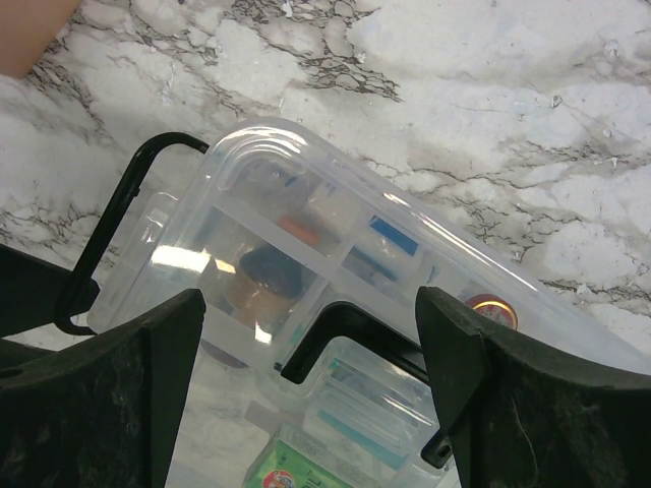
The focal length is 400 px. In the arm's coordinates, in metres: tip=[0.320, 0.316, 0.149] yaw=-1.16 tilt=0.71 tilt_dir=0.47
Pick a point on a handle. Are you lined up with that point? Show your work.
Handle: at (340, 319)
Going straight down, the gripper lands at: (310, 291)
Error right in the picture ≈ 0.012 m
Error up in the picture ≈ -0.011 m
Picture right, in the arm's axes = (cos(yaw), sin(yaw)) = (cos(-1.16), sin(-1.16)) = (0.399, -0.917)
Picture up, in the arm's axes = (-sin(yaw), cos(yaw)) = (0.917, 0.399)
Move = error right × picture right + error up × picture up = 0.012 × (0.399, -0.917) + (-0.011) × (0.917, 0.399) = (-0.005, -0.015) m
Goal = tip + move = (0.320, 0.316) + (-0.005, -0.015) = (0.315, 0.301) m
Length of the move = √((-0.005)² + (-0.015)²) = 0.016 m
Lined up (within 0.02 m)? 0.016 < 0.02, so yes
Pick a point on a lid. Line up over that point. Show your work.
Lid: at (286, 229)
Going straight down, the gripper lands at: (310, 291)
Error right in the picture ≈ -0.008 m
Error up in the picture ≈ 0.024 m
Picture right, in the arm's axes = (cos(yaw), sin(yaw)) = (cos(-1.16), sin(-1.16)) = (0.399, -0.917)
Picture up, in the arm's axes = (-sin(yaw), cos(yaw)) = (0.917, 0.399)
Move = error right × picture right + error up × picture up = -0.008 × (0.399, -0.917) + 0.024 × (0.917, 0.399) = (0.019, 0.017) m
Goal = tip + move = (0.320, 0.316) + (0.019, 0.017) = (0.339, 0.333) m
Length of the move = √(0.019² + 0.017²) = 0.025 m
Lined up before the move (within 0.02 m)? 0.025 ≥ 0.02, so no
